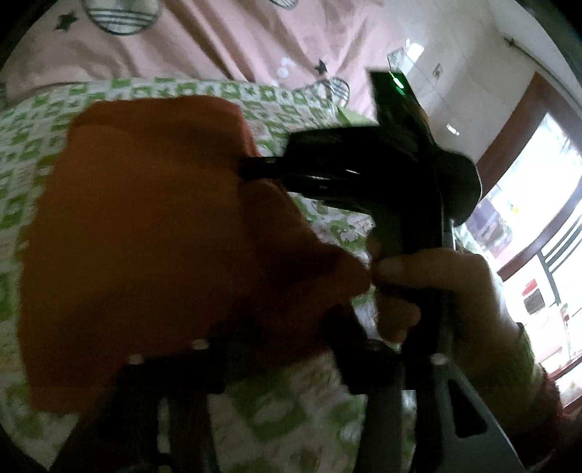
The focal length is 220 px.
lens-to-spot at (399, 337) distance ... 11.9 cm
depth to the spot at (272, 108) ... 36.4 cm
distance camera to the spot at (339, 238) ... 23.9 cm
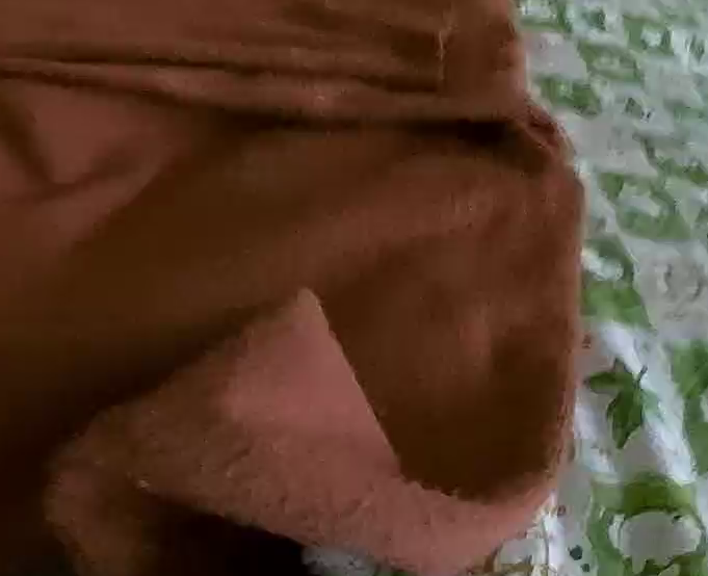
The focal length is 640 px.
lens-to-spot at (548, 349) distance ... 17.0 cm
depth to the spot at (21, 130) ... 24.2 cm
distance camera to the spot at (153, 215) ... 21.8 cm
